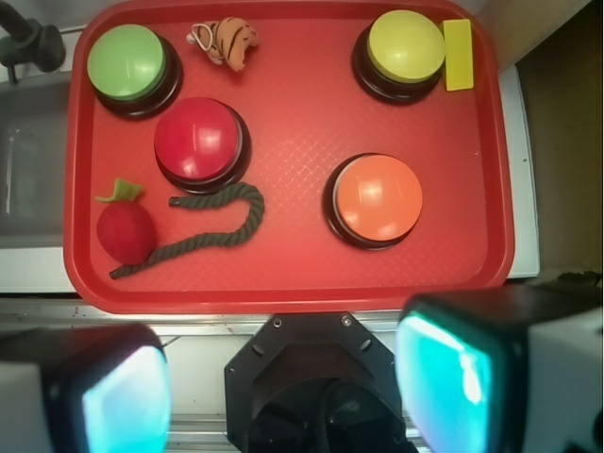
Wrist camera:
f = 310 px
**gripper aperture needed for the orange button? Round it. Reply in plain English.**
Probably around 0.07 m.

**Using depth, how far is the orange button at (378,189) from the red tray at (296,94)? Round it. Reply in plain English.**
Looks like 0.12 m.

